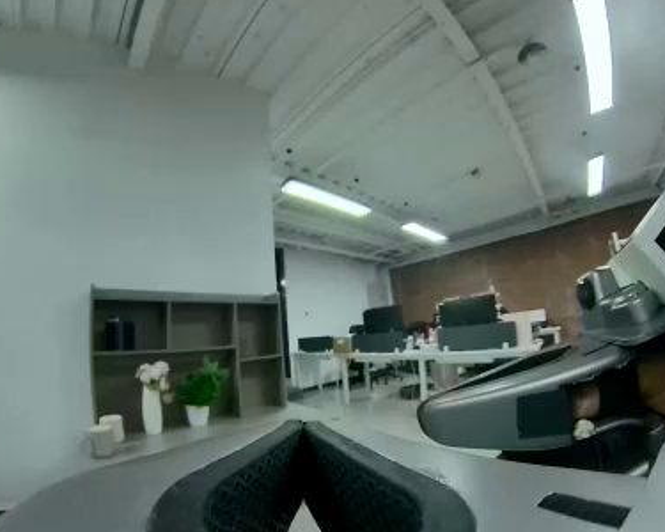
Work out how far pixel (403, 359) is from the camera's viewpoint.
284 cm
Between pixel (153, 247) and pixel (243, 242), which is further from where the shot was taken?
pixel (243, 242)
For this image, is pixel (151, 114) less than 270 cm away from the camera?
yes
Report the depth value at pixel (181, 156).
136 cm
